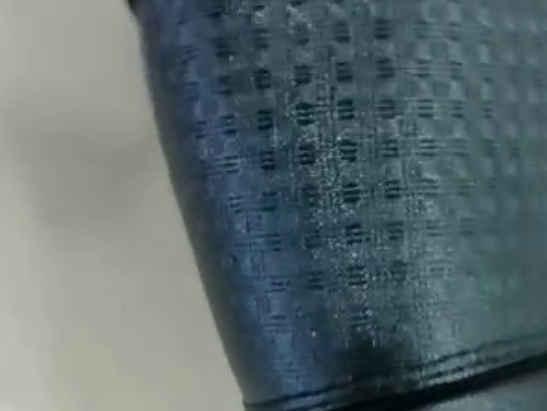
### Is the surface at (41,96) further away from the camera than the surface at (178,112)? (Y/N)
Y.

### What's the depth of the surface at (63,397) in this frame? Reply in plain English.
Estimated at 20.8 cm.

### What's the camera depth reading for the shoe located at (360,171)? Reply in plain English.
The depth is 8.5 cm.

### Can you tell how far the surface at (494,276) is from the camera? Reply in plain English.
The depth is 8.6 cm.

